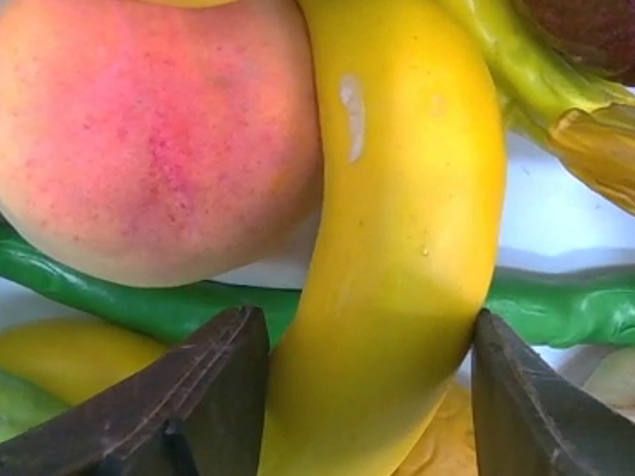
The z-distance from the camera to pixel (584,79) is one hundred forty-six millimetres.
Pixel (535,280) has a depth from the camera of two hundred ten millimetres.
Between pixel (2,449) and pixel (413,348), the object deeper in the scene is pixel (413,348).
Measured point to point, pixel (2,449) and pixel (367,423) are seventy millimetres apart.
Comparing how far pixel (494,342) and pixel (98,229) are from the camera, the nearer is pixel (494,342).
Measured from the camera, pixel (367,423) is one hundred thirty-seven millimetres away.
